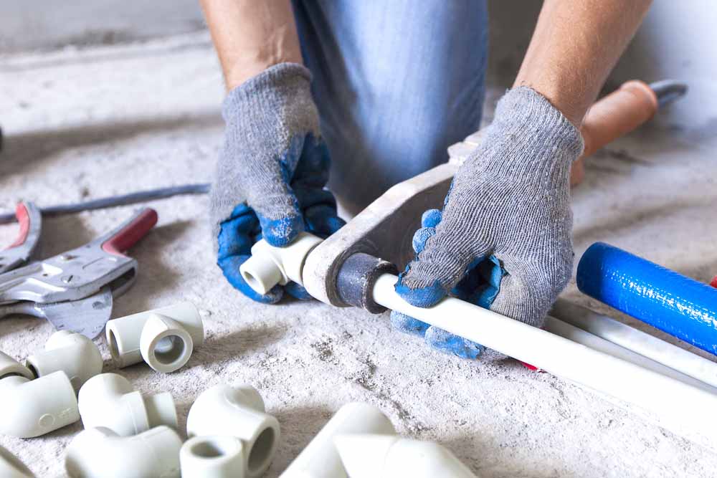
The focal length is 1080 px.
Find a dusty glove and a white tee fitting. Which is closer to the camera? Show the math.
Dusty glove: at (499, 224), depth: about 64.8 cm
White tee fitting: at (123, 406), depth: about 58.7 cm
Comparison: 58.7 < 64.8
Closer: white tee fitting
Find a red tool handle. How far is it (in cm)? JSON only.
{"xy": [130, 233], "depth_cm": 81.4}
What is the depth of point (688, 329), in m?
0.625
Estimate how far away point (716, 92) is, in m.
1.023
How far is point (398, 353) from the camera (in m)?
0.680
